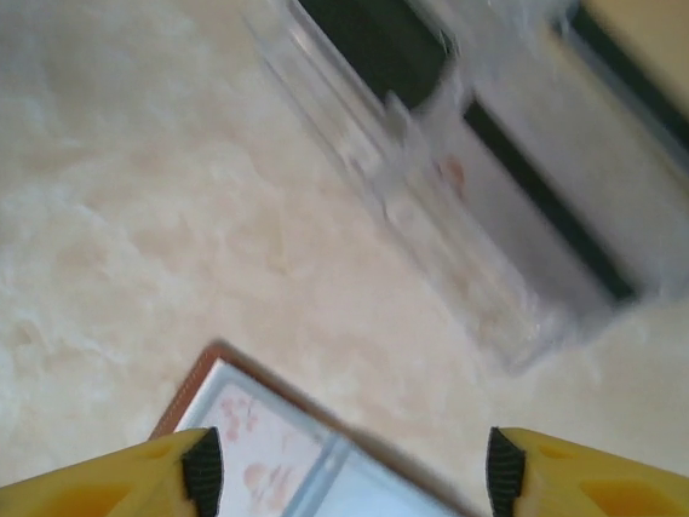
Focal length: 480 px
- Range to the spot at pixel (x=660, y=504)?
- 2.5 in.
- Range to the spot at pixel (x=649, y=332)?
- 8.0 in.
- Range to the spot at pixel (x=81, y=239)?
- 10.0 in.
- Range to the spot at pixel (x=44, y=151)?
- 10.5 in.
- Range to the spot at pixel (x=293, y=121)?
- 9.6 in.
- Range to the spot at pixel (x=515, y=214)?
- 6.5 in.
